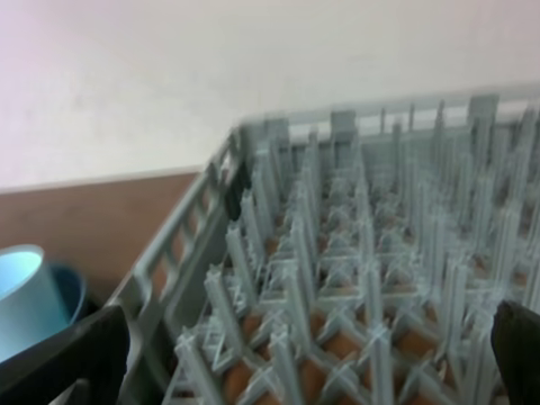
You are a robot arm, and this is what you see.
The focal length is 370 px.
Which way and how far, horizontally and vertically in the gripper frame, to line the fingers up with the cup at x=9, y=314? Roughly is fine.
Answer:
It's 0.22 m left and 0.12 m down in the gripper's frame.
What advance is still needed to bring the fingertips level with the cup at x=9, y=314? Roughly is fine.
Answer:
Approx. 0.13 m.
